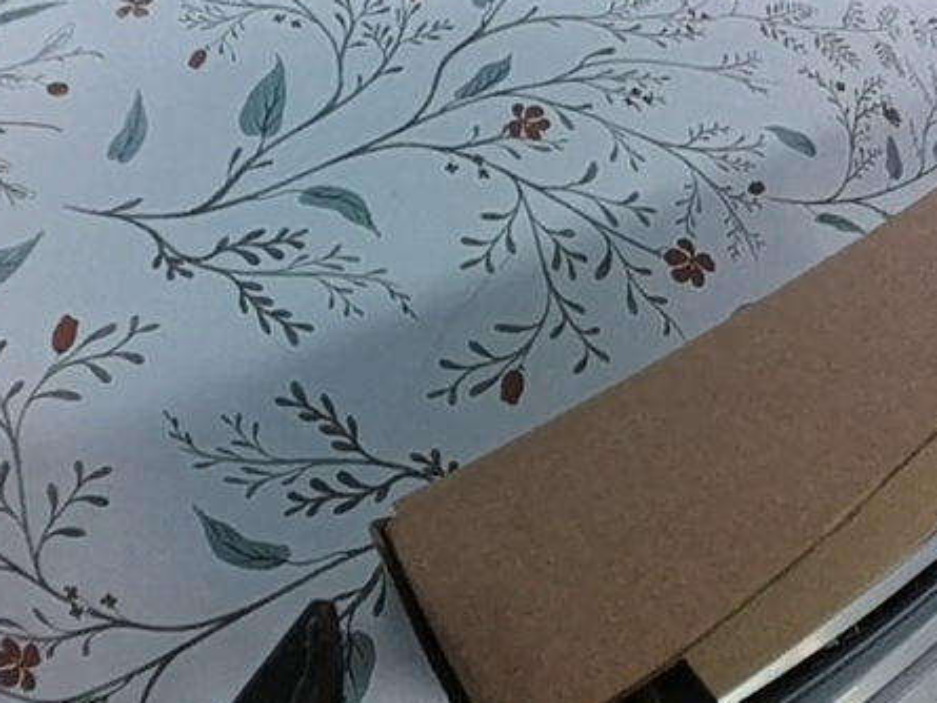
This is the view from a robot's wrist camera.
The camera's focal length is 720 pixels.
The end effector points straight at the shared plain brown cardboard box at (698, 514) after shifting 3 cm to the right and 2 cm up.
